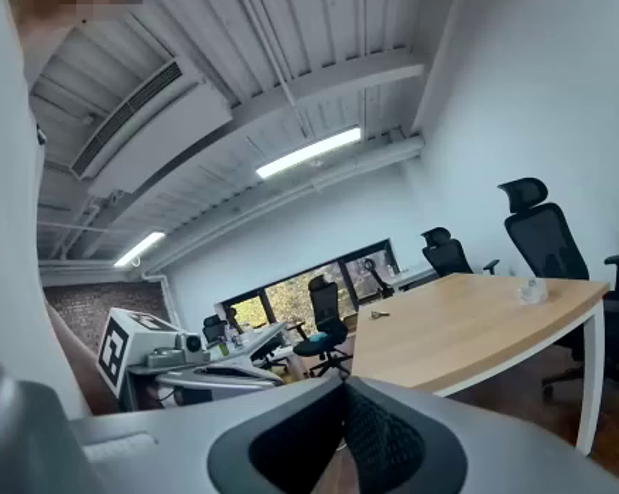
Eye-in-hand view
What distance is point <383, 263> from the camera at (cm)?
Roughly 345.4 cm.
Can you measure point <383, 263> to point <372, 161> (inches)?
Around 65.0 in.
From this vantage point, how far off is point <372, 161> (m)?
I'd say 2.779 m.
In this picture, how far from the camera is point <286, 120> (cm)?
The camera is 242.0 cm from point <286, 120>.
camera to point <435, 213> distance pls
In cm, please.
Roughly 279.3 cm.
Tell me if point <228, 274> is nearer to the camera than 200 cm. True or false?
False.
